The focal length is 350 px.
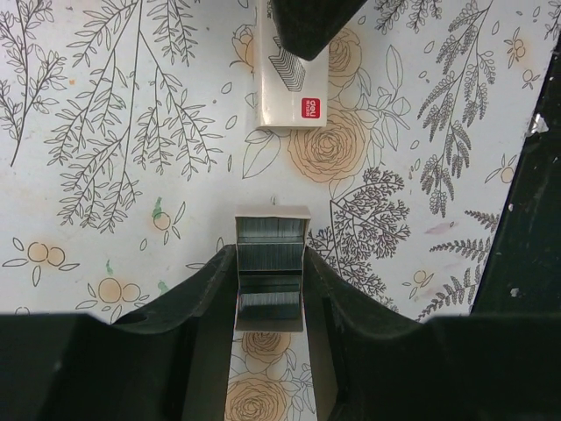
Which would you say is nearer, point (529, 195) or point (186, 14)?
point (186, 14)

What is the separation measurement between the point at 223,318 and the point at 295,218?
6.4cm

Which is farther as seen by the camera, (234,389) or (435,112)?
(435,112)

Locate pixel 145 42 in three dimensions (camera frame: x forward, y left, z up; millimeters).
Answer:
(150, 56, 75)

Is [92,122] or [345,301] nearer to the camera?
[345,301]

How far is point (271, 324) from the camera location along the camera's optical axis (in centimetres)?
14.4

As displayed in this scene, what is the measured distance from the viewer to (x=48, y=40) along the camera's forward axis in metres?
0.14

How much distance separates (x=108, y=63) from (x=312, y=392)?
0.15 m

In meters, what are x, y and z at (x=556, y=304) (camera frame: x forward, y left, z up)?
(0.208, -0.173, -0.056)

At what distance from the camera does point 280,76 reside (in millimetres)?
146

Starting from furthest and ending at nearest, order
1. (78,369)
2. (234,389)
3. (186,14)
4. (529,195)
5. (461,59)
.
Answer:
1. (529,195)
2. (461,59)
3. (186,14)
4. (234,389)
5. (78,369)

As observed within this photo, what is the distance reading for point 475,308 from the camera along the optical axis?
198mm

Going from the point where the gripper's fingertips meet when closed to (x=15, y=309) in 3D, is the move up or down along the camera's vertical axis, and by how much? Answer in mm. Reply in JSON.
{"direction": "down", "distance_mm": 27}

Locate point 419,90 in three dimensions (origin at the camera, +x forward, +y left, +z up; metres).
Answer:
(0.172, -0.073, 0.062)

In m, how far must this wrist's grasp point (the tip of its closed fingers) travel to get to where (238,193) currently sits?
0.04

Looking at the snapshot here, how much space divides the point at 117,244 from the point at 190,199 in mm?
41

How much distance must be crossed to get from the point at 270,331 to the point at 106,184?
0.326 ft

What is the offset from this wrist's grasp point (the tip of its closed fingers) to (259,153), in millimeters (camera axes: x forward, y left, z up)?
(16, 5, 47)

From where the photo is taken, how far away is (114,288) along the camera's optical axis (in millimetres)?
166

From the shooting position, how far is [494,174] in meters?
0.19

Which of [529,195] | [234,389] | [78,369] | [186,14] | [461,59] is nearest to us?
[78,369]

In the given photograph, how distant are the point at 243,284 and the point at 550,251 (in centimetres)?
20.2

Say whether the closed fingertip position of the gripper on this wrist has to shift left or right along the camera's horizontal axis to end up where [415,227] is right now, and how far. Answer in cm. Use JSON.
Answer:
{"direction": "right", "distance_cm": 7.7}

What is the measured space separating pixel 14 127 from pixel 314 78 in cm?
13.2

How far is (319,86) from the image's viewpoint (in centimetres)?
14.8

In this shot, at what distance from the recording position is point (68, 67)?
14.8 cm

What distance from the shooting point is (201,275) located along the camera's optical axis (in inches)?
4.25
